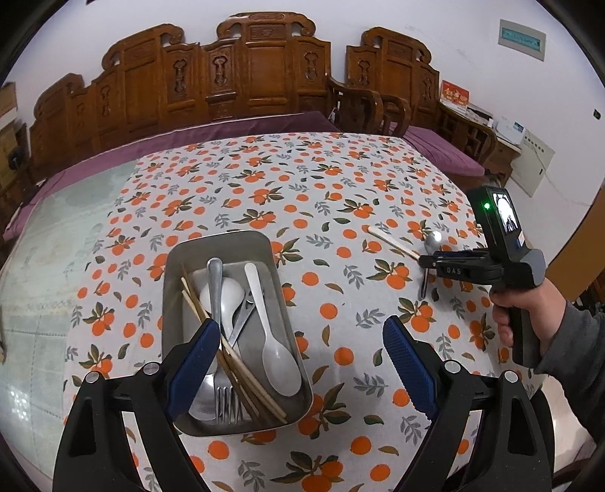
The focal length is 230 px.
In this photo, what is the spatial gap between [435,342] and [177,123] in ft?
4.50

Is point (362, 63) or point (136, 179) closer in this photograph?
point (136, 179)

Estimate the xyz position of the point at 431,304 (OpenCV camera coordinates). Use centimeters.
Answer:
(17.5, 6.4, 27.6)

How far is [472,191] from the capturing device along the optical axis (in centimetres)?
19.3

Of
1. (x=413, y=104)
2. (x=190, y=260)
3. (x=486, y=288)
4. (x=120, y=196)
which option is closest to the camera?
(x=190, y=260)

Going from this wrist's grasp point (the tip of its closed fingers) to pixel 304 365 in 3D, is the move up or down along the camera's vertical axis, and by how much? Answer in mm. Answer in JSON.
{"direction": "down", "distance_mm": 76}

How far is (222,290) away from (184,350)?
163mm

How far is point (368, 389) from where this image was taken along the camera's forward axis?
0.21m

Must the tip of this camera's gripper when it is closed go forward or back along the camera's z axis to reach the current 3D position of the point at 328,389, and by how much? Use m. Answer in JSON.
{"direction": "forward", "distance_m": 0.076}

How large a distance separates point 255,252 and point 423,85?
5.317 feet

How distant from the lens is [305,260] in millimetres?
311

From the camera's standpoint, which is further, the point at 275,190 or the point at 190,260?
the point at 275,190

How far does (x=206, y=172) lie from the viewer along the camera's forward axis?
0.45 m

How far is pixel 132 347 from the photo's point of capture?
20.9 cm

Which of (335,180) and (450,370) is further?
(335,180)

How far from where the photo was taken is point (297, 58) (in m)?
0.91

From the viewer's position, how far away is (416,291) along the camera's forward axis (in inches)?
11.37

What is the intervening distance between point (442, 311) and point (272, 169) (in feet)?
1.35

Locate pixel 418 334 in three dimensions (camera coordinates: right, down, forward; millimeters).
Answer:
(142, 94, 248)

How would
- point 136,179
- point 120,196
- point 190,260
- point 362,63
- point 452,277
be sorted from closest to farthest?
1. point 452,277
2. point 190,260
3. point 120,196
4. point 136,179
5. point 362,63

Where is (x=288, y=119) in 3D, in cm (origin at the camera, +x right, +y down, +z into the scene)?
(-6.6, -68.5, 100.9)

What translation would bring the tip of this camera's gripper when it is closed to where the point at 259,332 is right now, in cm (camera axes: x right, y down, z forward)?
(-4.6, 4.6, 11.0)

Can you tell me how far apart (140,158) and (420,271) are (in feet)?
2.43

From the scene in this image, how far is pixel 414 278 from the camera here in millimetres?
302

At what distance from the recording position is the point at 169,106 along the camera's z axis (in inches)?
35.06

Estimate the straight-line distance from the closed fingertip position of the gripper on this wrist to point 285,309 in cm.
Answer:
10.9

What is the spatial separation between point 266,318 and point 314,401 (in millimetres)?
101
